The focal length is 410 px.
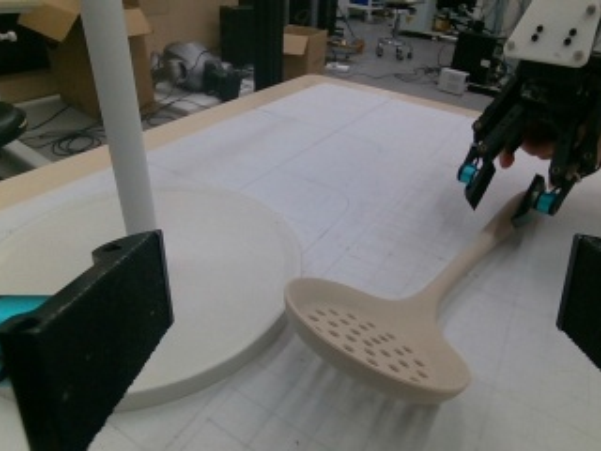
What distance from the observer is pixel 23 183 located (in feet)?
1.25

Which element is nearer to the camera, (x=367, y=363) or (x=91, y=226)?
(x=367, y=363)

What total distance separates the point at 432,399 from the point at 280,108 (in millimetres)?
495

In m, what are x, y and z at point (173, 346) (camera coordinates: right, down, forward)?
(-0.068, 0.065, 0.224)

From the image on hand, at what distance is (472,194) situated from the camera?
32.3 centimetres

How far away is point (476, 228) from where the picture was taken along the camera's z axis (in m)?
0.36

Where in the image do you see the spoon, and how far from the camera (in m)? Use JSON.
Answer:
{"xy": [376, 342], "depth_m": 0.200}

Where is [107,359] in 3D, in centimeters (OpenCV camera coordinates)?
(-3.2, 2.2, 7.0)

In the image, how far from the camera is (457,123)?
0.58m

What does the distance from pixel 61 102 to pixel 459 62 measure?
267.2cm

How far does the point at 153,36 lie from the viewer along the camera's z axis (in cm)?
260.1

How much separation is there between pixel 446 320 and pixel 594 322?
192mm

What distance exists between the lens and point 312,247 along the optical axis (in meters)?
0.32

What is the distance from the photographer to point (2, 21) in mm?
1995

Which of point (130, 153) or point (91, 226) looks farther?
point (91, 226)

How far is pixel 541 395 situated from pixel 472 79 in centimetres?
323.7

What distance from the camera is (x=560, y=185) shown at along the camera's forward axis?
11.52 inches

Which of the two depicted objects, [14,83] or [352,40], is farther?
[352,40]
